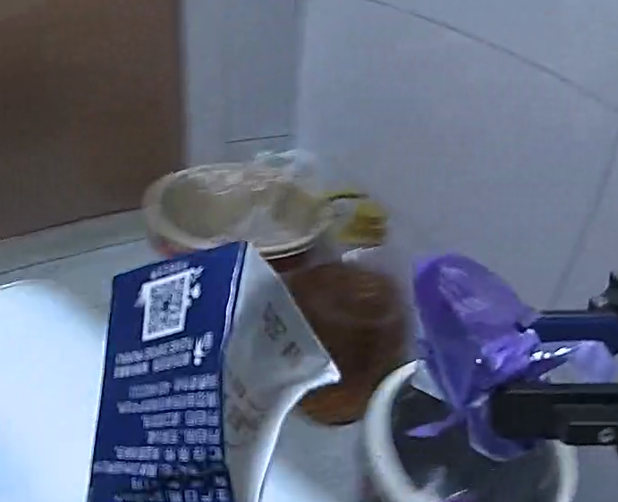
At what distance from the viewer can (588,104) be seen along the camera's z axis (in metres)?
0.504

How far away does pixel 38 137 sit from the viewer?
3.071 ft

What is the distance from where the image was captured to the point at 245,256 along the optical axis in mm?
102

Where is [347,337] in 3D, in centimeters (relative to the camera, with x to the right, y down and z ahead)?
(5.3, 11.6, 75.1)

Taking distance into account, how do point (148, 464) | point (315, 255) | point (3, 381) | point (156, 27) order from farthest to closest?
point (156, 27)
point (315, 255)
point (3, 381)
point (148, 464)

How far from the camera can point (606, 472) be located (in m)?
0.544

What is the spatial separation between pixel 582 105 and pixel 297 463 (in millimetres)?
620

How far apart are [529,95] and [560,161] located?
0.259 ft

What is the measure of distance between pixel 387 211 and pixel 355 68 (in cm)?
22.4

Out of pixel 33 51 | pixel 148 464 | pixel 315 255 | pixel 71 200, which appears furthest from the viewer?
pixel 71 200

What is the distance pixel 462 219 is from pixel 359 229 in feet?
0.450

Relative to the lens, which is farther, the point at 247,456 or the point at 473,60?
the point at 473,60

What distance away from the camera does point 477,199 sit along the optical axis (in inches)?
26.53

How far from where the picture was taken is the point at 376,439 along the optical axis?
517 millimetres

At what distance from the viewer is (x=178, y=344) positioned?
0.307 feet

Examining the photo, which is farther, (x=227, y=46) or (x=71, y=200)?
(x=71, y=200)

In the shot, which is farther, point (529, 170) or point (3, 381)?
point (529, 170)

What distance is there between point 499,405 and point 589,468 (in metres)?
0.550

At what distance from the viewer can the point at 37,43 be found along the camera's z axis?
2.767 feet

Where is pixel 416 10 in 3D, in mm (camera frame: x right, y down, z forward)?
(157, -324, 678)

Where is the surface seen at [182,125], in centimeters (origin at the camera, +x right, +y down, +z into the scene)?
(-24.6, -26.4, 109.6)

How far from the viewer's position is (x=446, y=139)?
69.8cm

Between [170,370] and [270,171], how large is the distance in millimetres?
862
